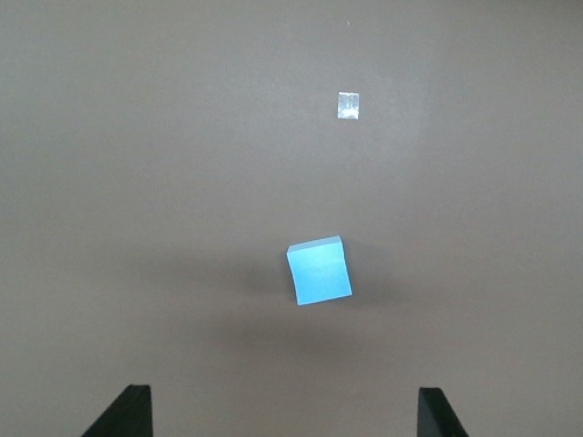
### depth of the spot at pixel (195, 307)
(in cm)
~55.8 cm

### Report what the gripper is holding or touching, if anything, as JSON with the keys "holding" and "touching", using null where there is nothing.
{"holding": null, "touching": null}

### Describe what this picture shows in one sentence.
A light blue block and a small shiny silver square lie on a plain grey-brown surface, with two dark gripper fingertips showing at the bottom edge.

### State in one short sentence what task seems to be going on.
The gripper seems to be approaching a blue block, perhaps to pick it up.

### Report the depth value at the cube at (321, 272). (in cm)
~49.5 cm

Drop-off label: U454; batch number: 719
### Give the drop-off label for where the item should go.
U454

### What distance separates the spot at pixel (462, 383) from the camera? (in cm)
~55.4 cm

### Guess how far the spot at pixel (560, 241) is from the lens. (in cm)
~52.9 cm

